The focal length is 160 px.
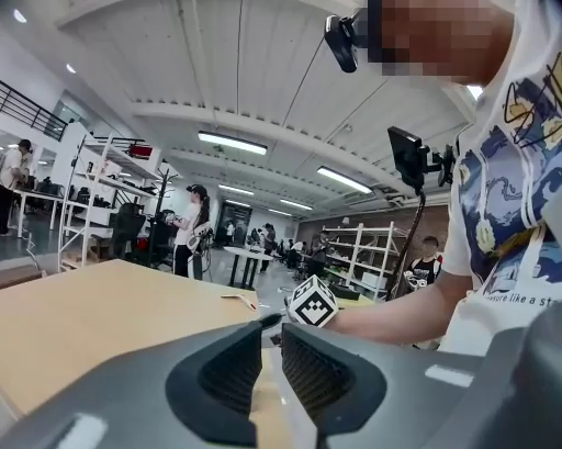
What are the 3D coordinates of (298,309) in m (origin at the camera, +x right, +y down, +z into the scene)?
(0.030, 0.142, 0.257)

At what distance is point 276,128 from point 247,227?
10.852 ft

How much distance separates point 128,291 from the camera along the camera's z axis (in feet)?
1.78

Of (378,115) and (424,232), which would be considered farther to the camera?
(424,232)

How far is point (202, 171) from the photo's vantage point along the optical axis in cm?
487.8

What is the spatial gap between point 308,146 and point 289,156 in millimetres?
924

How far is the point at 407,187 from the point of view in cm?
298.9

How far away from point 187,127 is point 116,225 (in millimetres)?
2322

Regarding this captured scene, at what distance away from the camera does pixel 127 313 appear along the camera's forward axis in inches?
16.05

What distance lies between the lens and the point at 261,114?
89.29 inches

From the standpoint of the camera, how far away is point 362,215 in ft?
15.11

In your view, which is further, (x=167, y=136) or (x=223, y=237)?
(x=223, y=237)

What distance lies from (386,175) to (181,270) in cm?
375.0

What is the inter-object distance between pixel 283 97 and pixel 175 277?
7.496 feet

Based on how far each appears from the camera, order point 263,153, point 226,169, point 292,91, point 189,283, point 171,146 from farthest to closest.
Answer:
point 226,169
point 171,146
point 263,153
point 292,91
point 189,283

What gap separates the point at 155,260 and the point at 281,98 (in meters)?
2.91

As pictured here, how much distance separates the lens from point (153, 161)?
3194mm

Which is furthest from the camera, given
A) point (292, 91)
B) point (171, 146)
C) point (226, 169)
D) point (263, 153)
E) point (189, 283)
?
point (226, 169)

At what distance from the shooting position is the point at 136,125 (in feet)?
7.53

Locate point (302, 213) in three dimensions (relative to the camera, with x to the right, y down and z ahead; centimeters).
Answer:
(66.9, -34.9, 518.2)

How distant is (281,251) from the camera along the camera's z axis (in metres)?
5.38

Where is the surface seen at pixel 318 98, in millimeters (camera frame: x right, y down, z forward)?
(467, -1529, 1762)
